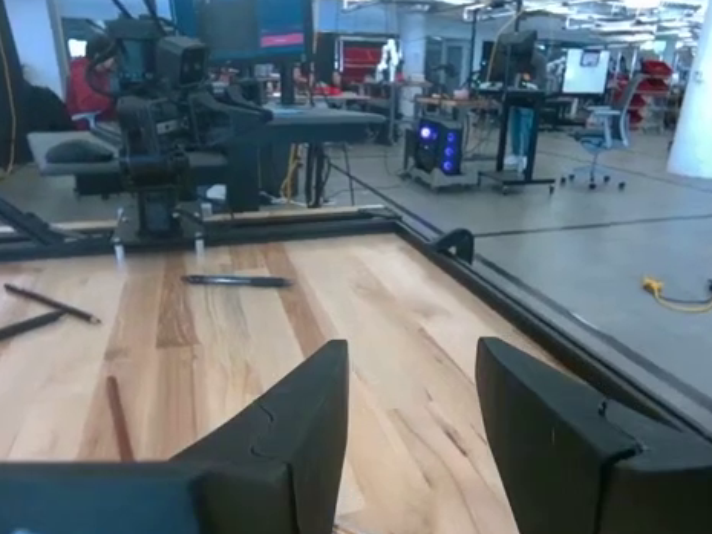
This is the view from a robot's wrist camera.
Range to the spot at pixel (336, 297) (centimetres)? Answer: approximately 59.0 centimetres
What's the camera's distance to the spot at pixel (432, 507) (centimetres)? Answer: approximately 30.0 centimetres
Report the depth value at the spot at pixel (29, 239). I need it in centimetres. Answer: approximately 70.0 centimetres
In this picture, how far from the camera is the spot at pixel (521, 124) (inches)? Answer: approximately 165.1 inches
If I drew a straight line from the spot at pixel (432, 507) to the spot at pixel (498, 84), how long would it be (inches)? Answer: approximately 165.8 inches
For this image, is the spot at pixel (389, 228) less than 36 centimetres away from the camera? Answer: no
